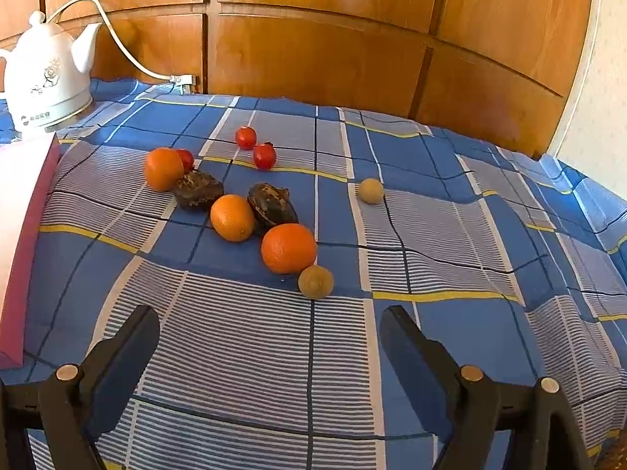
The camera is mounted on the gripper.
Input: From the small yellow fruit near [316, 283], which vertical direction in the image leads to the blue checked cloth near [269, 406]? Say up or down.
Output: down
Input: On screen, is the dark fruit near [195, 189] positioned down or up compared with the small yellow fruit near [316, 283]?
Output: up
Input: If the dark fruit near [195, 189] stays put, which way does the white electric kettle go to reach it, right or left?
Output: right
Input: Does the white electric kettle lie closer to the camera than the small yellow fruit near [316, 283], or farther from it?
Output: farther
Input: Measured against the small yellow fruit near [316, 283], does the dark fruit near [195, 189] sit left or right in the frame?
Output: left
